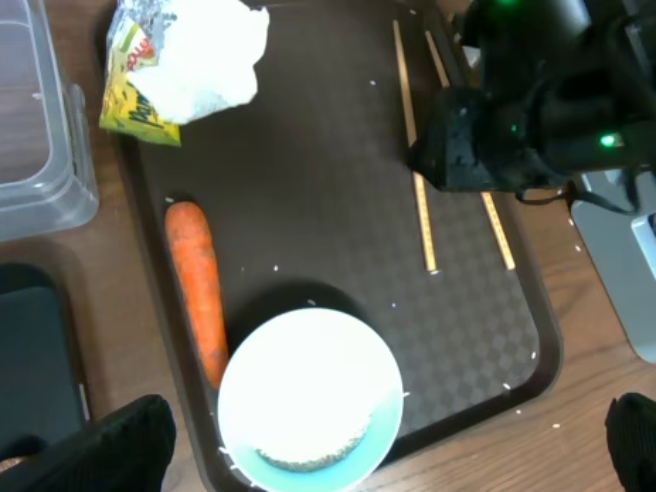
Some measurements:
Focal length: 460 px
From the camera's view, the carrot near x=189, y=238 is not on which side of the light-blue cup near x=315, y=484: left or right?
right
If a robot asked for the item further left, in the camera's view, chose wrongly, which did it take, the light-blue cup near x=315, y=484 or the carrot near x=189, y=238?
the light-blue cup
